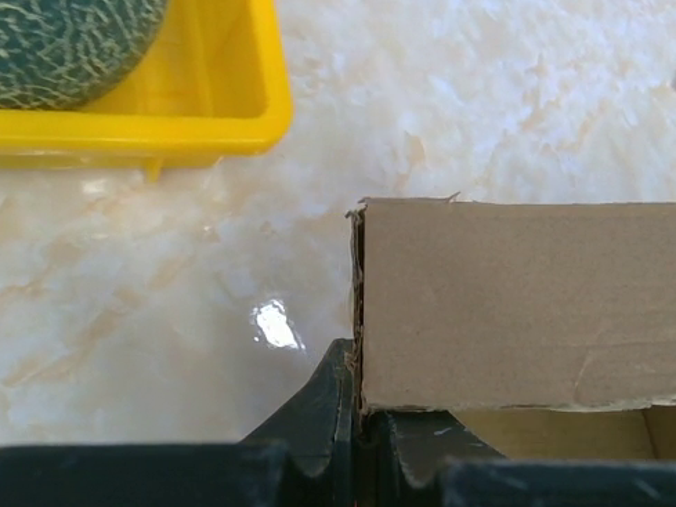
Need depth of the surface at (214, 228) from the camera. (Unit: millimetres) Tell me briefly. About 259 millimeters.
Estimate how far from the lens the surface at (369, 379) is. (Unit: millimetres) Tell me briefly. That's 95 millimeters.
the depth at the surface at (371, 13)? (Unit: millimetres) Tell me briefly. Estimated at 332 millimeters.
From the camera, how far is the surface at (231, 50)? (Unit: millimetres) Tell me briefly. Approximately 242 millimeters.
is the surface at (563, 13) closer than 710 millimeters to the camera Yes.
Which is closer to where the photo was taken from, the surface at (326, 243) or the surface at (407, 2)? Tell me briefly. The surface at (326, 243), I think.
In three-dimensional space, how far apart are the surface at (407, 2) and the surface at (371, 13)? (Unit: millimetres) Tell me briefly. 31 millimeters
